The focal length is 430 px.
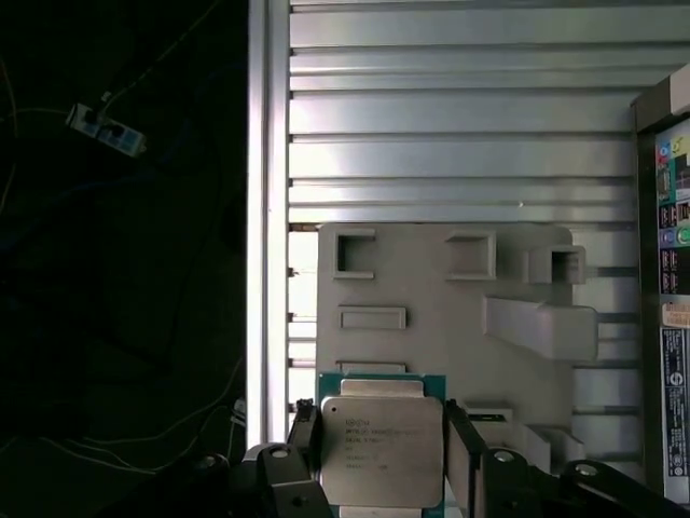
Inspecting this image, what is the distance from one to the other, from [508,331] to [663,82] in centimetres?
22.6

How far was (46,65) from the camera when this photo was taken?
4.078 ft

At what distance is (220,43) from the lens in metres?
1.22

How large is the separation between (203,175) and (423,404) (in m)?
1.20

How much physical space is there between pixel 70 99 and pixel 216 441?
1078 mm

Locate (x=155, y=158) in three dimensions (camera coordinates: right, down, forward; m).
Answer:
(-0.538, -0.313, 1.221)

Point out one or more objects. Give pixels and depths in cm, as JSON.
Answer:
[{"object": "cpu", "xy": [382, 451], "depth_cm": 14.2}]

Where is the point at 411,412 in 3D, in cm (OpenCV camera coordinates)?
(2.3, 4.9, 14.2)

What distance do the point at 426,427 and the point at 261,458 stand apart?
2.38 inches

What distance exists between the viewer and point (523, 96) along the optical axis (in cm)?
37.3

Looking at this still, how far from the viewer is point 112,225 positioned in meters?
1.22

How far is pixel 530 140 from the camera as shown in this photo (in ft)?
1.22

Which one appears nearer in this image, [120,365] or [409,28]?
[409,28]

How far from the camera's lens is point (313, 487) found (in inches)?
3.54

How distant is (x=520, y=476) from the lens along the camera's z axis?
9.6 centimetres

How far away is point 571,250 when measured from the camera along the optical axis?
32.6cm

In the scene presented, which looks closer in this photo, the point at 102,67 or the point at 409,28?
the point at 409,28

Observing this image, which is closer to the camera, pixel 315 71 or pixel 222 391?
pixel 315 71
